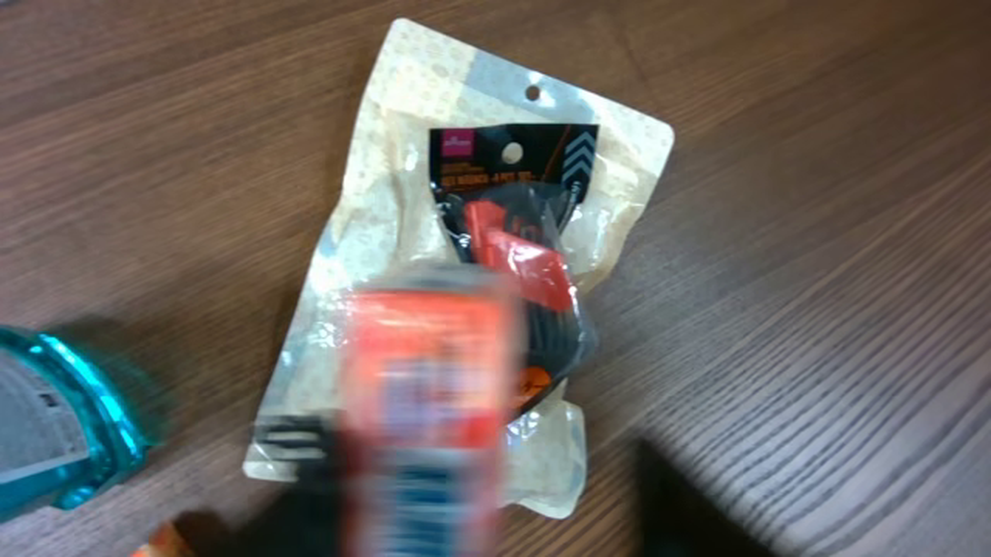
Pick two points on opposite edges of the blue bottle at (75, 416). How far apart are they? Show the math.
True size ≈ 5.7 cm
Opposite edges: (75, 350), (75, 506)
Apparent size = 506 - 350 = 156 px
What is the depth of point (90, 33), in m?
0.238
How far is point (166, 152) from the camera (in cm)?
23.7
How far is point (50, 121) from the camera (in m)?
0.227
